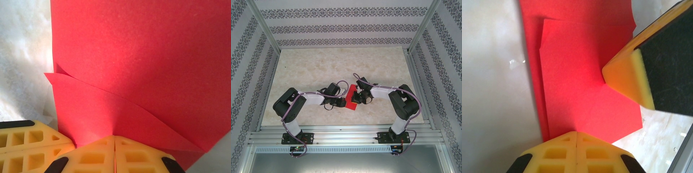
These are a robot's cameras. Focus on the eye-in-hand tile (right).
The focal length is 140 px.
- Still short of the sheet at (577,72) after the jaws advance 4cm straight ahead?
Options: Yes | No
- No
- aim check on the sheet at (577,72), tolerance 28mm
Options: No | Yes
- No
